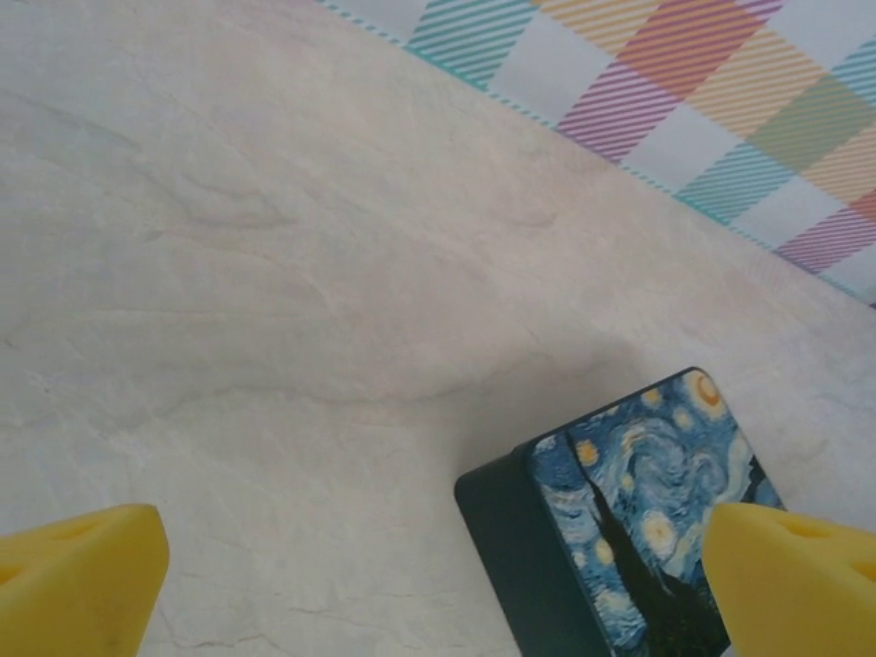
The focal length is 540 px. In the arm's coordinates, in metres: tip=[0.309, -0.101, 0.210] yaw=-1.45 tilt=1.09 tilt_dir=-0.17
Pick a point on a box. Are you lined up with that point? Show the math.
Box: pixel (643, 520)
Spot straight below the gripper: (225, 613)
Gap right in the image ≈ 0.181 m
Gap up in the image ≈ 0.042 m
Image right, in the arm's axes = (cos(yaw), sin(yaw)) = (cos(-1.45), sin(-1.45)) = (0.121, -0.993)
Image up, in the arm's axes = (-sin(yaw), cos(yaw)) = (0.993, 0.121)
Move = gap right × image right + gap up × image up = 0.181 × (0.121, -0.993) + 0.042 × (0.993, 0.121) = (0.064, -0.175) m
Goal = tip + move = (0.309, -0.101) + (0.064, -0.175) = (0.373, -0.276) m
Length of the move = √(0.064² + (-0.175)²) = 0.186 m
Lined up (within 0.02 m)? 0.186 ≥ 0.02, so no
